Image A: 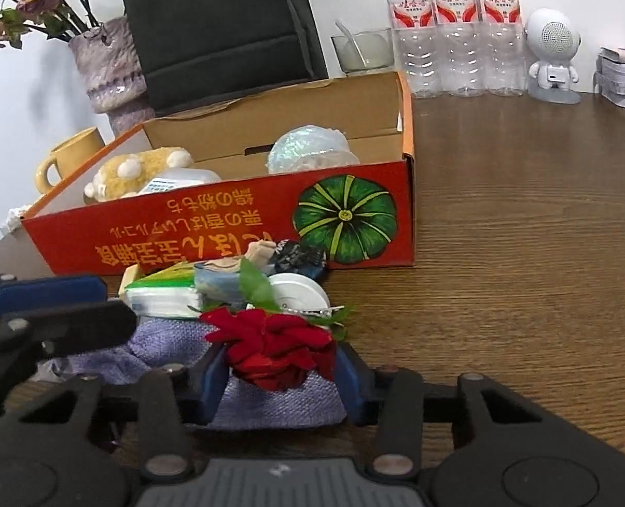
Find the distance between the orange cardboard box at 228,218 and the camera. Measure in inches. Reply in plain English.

Around 9.0 in.

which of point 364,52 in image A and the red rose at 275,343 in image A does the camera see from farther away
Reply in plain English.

Point 364,52 in image A is the more distant one.

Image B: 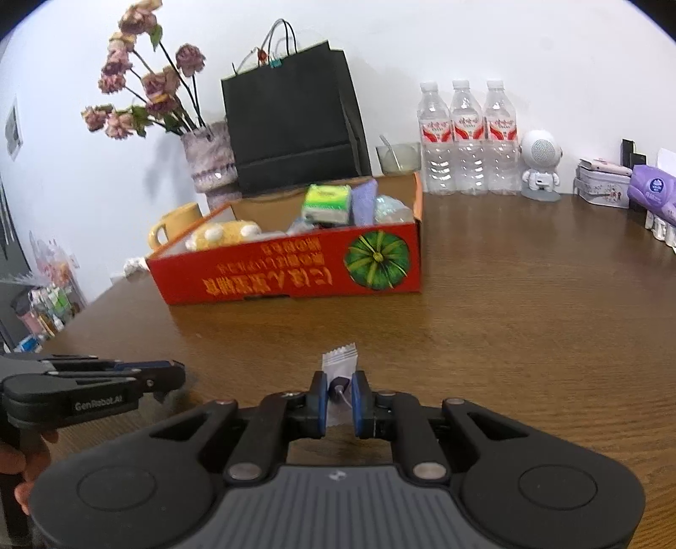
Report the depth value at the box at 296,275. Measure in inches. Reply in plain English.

Around 12.0 in.

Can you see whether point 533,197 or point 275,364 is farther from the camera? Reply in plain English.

Probably point 533,197.

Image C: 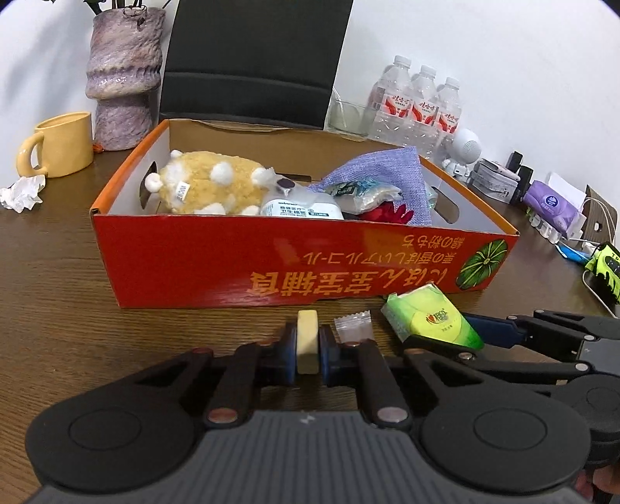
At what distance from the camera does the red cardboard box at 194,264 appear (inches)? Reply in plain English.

Approximately 5.8 in.

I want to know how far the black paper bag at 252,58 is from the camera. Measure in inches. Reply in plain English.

Maybe 13.2 in.

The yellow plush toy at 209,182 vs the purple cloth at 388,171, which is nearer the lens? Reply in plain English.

The closer one is the yellow plush toy.

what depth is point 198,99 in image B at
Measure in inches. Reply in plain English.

24.5 in.

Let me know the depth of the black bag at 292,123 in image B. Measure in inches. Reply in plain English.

20.0 in.

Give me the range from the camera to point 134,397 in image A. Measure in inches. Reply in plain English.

Looks like 3.1 in.

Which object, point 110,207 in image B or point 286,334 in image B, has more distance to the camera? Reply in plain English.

Point 110,207 in image B is the farther one.

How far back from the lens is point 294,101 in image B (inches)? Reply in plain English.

About 19.0 in.

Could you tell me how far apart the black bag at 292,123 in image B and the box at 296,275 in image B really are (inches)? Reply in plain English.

They're about 14.5 in apart.

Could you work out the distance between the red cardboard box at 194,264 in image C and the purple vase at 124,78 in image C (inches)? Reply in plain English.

Around 14.7 in, point to point.

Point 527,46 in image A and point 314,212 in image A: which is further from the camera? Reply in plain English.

The more distant is point 527,46 in image A.

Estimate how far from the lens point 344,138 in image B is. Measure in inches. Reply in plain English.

19.3 in, roughly.

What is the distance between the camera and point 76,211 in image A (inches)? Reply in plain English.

Point 76,211 in image A sits about 9.9 in away.

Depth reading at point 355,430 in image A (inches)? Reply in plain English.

I'd say 5.7 in.

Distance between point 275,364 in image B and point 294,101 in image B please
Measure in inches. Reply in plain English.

Roughly 18.9 in in a straight line.

